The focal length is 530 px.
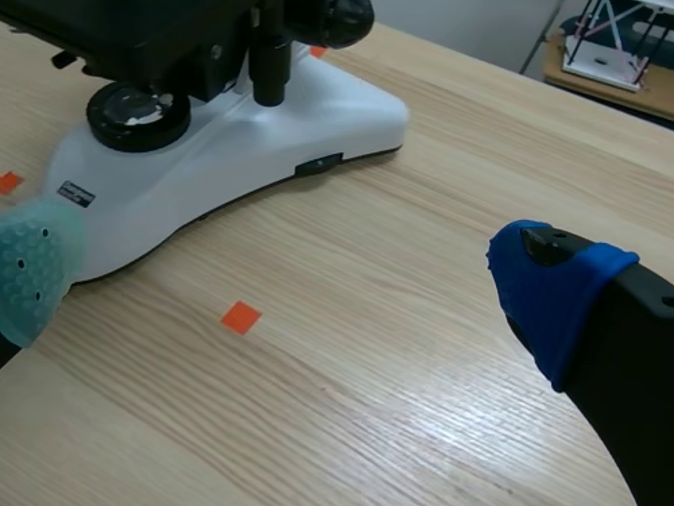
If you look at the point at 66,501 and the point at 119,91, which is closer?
the point at 66,501

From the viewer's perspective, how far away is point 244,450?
11.62 inches

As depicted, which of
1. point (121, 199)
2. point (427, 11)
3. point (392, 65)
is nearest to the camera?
point (121, 199)

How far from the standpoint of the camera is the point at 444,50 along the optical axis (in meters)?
0.567

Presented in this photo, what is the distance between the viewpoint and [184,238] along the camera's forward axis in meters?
0.375

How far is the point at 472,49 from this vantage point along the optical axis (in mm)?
1456

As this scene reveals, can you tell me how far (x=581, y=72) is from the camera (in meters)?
1.067

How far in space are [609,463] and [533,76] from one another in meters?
1.349

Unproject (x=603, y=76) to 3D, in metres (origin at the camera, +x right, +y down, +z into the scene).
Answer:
(0.547, -0.363, 1.068)

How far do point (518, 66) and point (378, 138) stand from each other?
4.237ft

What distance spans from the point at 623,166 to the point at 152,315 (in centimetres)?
42.3

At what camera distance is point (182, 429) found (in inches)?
11.69

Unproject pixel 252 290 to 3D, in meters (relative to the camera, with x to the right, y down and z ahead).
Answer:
(-0.057, 0.025, 0.356)

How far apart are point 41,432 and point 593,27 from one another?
1252mm

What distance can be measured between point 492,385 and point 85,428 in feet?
0.791

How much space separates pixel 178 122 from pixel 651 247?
37.4 cm

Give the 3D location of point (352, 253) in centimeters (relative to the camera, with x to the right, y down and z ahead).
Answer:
(1.1, 0.0, 38.5)

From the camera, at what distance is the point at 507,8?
1373mm

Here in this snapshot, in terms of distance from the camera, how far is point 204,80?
339 mm

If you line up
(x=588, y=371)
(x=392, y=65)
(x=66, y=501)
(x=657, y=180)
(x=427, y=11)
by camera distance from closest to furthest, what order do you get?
(x=588, y=371) → (x=66, y=501) → (x=657, y=180) → (x=392, y=65) → (x=427, y=11)

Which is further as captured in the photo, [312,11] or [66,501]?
[312,11]

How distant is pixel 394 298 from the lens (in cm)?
36.6

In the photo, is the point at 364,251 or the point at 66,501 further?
the point at 364,251
